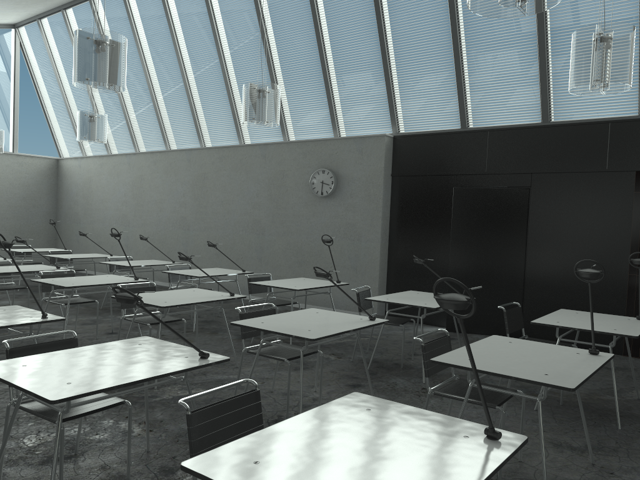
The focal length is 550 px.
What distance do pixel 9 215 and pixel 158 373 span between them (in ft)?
36.8

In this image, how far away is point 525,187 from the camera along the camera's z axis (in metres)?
6.59

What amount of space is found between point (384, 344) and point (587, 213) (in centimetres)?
268

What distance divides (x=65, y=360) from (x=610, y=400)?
4000 mm

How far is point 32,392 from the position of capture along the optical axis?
84.0 inches

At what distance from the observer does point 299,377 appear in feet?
15.5

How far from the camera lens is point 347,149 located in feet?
25.8

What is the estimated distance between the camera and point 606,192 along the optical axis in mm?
6037

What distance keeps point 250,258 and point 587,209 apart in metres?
5.02

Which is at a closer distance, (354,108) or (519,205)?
(519,205)

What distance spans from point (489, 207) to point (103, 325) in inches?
190

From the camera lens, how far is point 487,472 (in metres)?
1.59

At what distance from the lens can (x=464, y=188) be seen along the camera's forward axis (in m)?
6.81

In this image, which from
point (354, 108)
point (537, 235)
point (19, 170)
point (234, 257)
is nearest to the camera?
point (537, 235)

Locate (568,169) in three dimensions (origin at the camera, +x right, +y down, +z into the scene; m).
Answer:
(2.80, -0.79, 6.26)

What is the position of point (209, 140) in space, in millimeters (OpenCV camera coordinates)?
(-1966, -1777, 9878)

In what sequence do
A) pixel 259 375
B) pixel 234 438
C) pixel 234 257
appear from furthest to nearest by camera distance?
pixel 234 257, pixel 259 375, pixel 234 438

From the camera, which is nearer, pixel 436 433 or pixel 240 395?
pixel 436 433

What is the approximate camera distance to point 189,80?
964 centimetres

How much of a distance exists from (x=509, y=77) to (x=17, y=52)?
10.7 meters

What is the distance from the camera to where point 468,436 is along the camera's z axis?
6.08ft

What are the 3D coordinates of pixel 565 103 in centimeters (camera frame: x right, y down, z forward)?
(276, -154, 623)

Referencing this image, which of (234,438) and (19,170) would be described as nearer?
(234,438)
